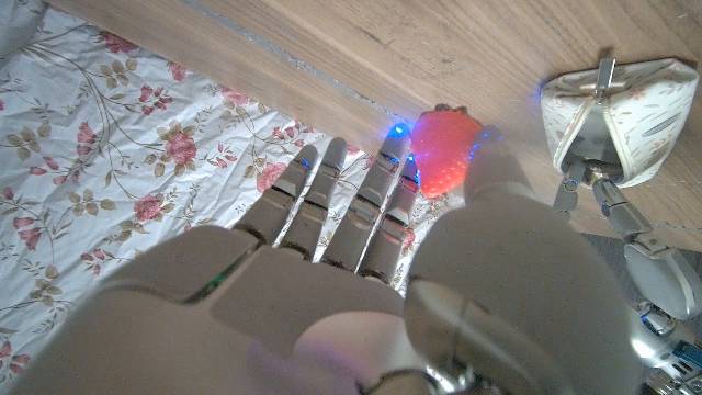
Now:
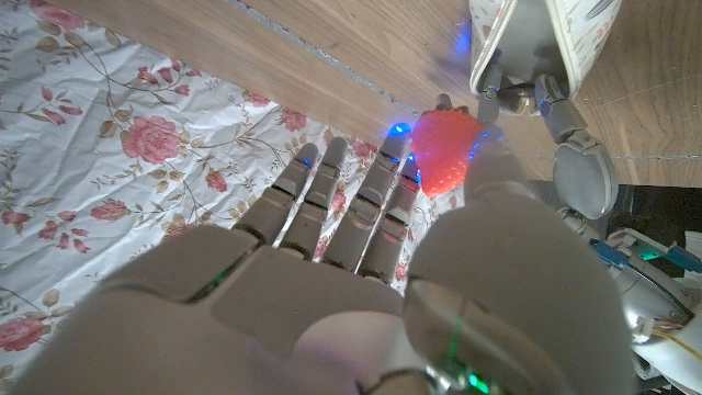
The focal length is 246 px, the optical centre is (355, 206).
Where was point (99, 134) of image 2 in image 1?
[244, 175]
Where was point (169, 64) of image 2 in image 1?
[293, 124]
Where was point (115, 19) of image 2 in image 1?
[270, 99]
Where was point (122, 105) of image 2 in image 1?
[260, 155]
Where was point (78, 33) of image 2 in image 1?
[243, 107]
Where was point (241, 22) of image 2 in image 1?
[362, 108]
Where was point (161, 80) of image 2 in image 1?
[287, 136]
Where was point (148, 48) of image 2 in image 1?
[282, 114]
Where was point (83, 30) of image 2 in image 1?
[246, 104]
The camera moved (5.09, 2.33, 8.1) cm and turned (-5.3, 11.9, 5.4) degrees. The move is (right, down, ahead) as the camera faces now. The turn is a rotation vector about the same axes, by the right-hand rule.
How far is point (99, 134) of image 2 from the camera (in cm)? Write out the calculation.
Same point in image 1: (244, 175)
Lens distortion: small
With the camera's turn undone = (244, 175) rotated by (5.3, -11.9, -5.4) degrees = (169, 161)
Shift in x = 169 − 99 = 70 px
Pixels from centre = 169 − 355 = -186 px
Depth = (focal length × move right − pixels from centre × move ahead) ÷ shift = (246 × 5.09 − (-186) × 8.1) ÷ 70 = (1252.14 − (-1506.6)) ÷ 70 = 2758.74 ÷ 70 = 39.4 cm
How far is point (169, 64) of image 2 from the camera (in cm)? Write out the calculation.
Same point in image 1: (293, 124)
Lens distortion: small, but non-square pixels can throw off triangulation
Depth ≈ 43.5 cm
